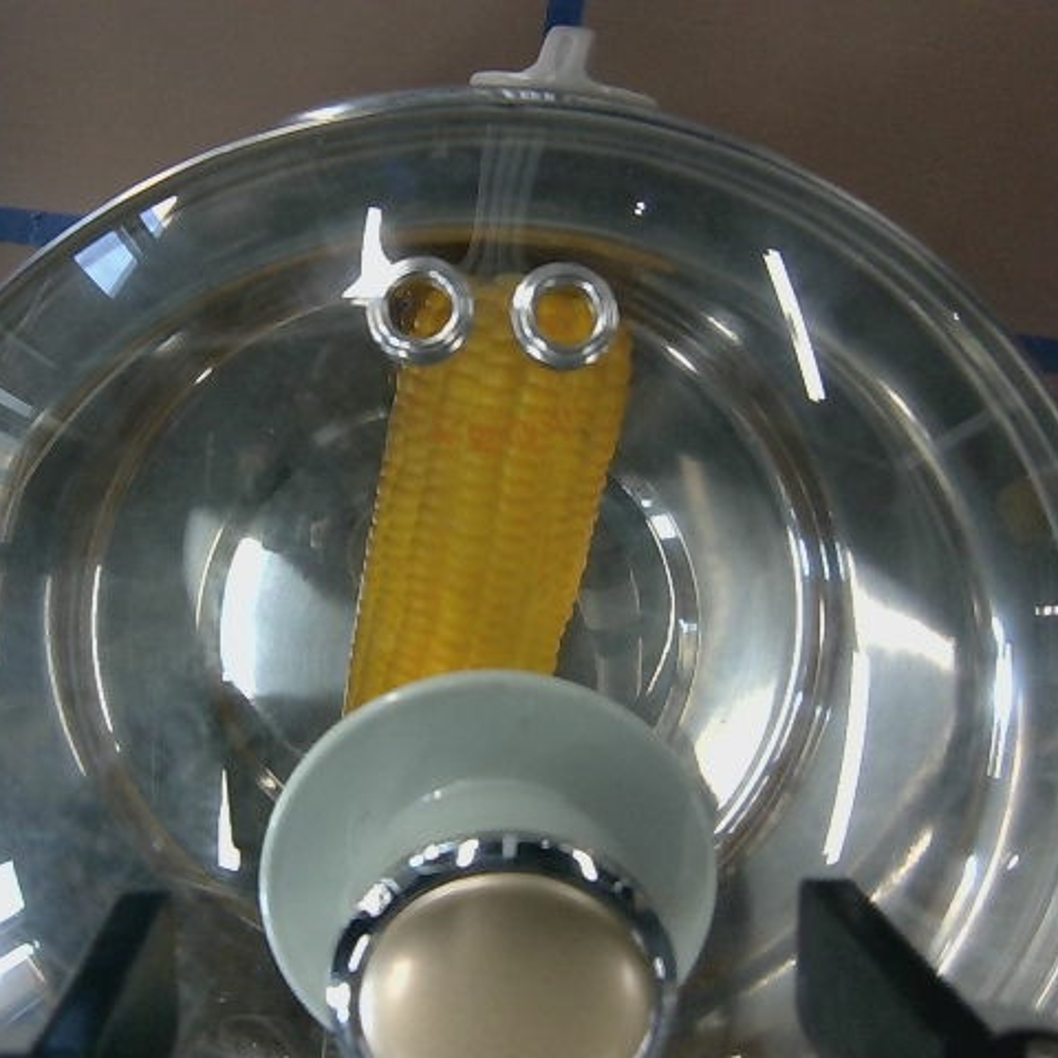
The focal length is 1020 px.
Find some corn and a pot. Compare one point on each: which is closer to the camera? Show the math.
Corn: pixel (501, 441), depth ≈ 21.5 cm
Pot: pixel (80, 622), depth ≈ 23.7 cm
Comparison: 21.5 < 23.7
Closer to the camera: corn
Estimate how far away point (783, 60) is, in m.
0.286
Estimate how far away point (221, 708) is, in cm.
27.7
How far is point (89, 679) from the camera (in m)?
0.244
